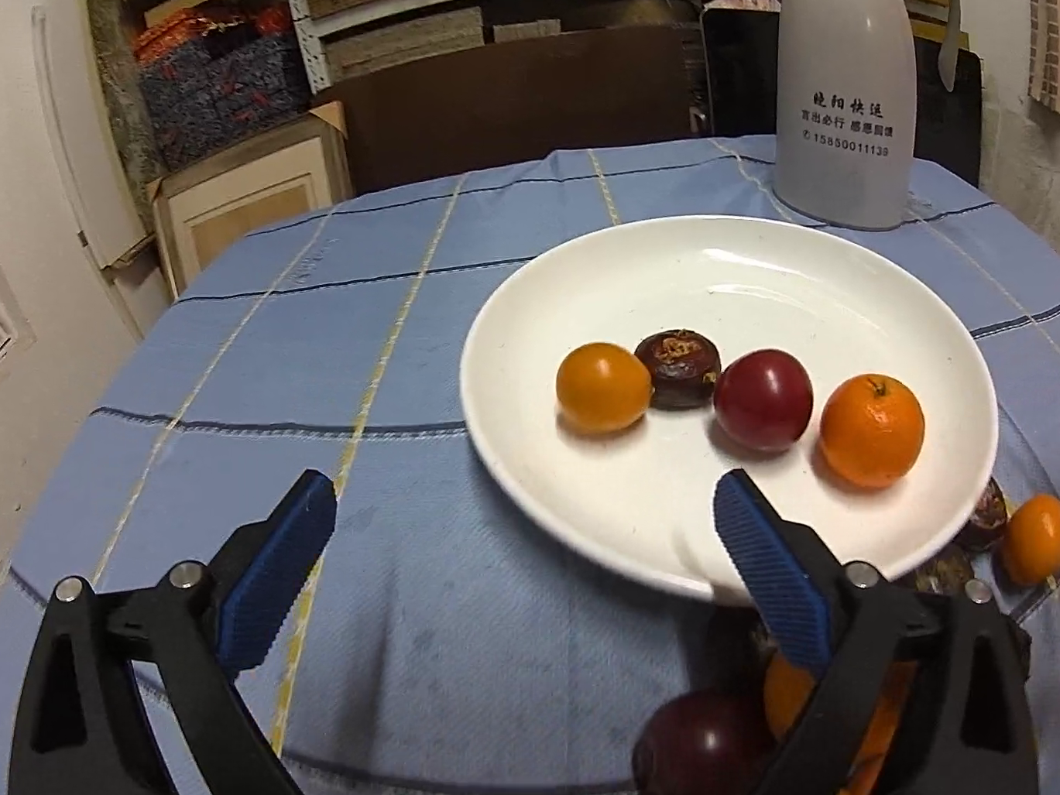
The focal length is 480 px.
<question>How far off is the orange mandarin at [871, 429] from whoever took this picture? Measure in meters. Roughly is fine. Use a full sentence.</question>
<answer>In this image, the depth of the orange mandarin at [871, 429] is roughly 0.13 m.</answer>
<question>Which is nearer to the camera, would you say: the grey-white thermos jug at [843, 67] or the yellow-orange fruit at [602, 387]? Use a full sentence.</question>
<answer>Of the grey-white thermos jug at [843, 67] and the yellow-orange fruit at [602, 387], the shallower in depth is the yellow-orange fruit.</answer>
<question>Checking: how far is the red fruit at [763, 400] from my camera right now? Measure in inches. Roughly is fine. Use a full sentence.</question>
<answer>The red fruit at [763, 400] appears at a camera distance of 6 in.</answer>
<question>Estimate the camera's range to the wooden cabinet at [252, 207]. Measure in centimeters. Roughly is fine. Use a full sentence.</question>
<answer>In this image, the depth of the wooden cabinet at [252, 207] is roughly 104 cm.</answer>
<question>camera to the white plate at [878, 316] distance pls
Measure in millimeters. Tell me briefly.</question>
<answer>The white plate at [878, 316] sits 219 mm from the camera.</answer>
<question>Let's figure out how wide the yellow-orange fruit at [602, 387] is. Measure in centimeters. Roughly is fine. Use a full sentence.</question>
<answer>The span of the yellow-orange fruit at [602, 387] from edge to edge is 4 cm.</answer>
